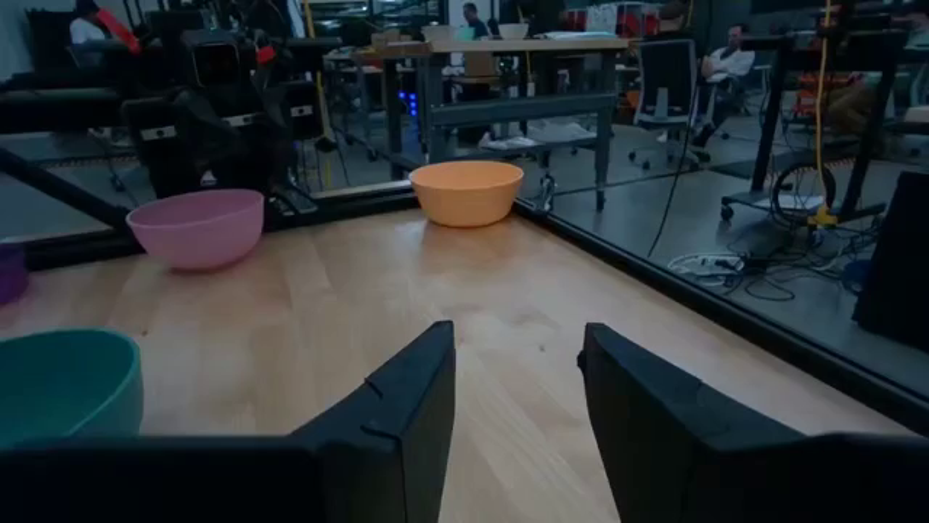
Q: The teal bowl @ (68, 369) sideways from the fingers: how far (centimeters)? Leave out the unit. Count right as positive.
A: -27.1
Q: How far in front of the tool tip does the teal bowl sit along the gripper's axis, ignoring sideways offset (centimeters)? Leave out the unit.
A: 16.6
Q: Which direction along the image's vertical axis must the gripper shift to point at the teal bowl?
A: down
